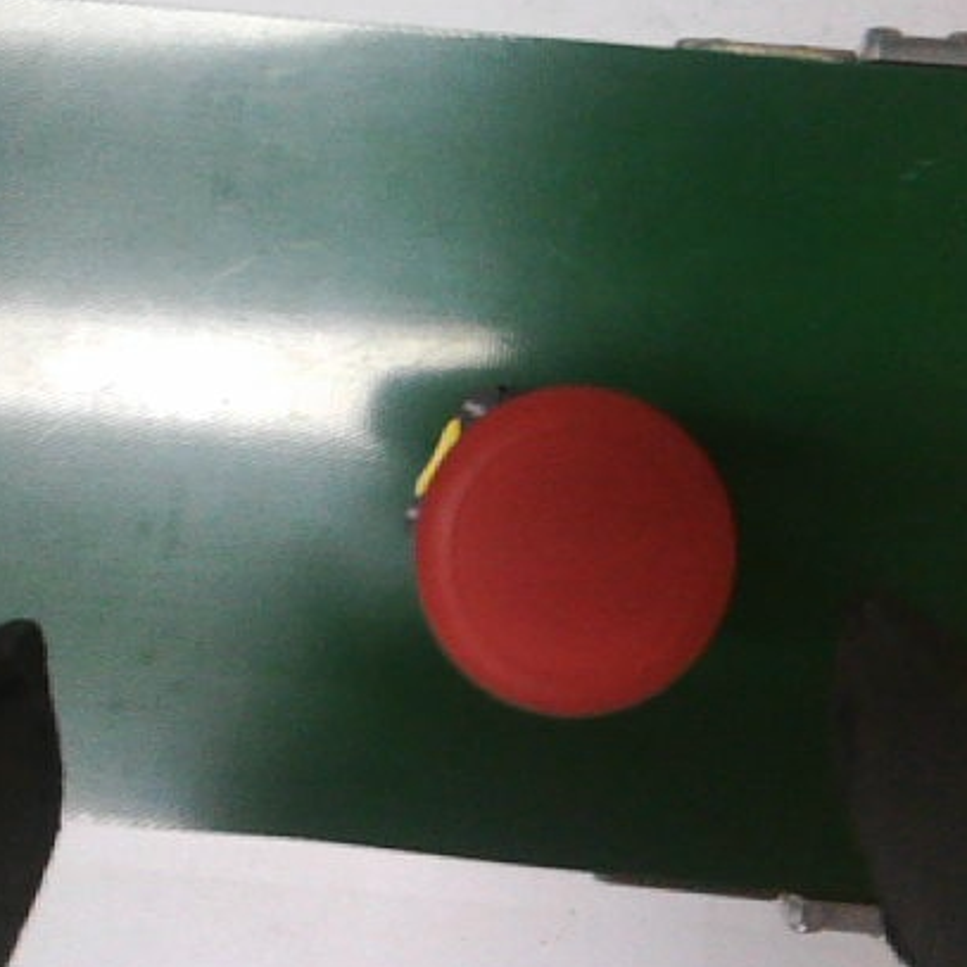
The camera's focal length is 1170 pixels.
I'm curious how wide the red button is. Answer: 4.0 cm.
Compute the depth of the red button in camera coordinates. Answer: 14.5 cm.
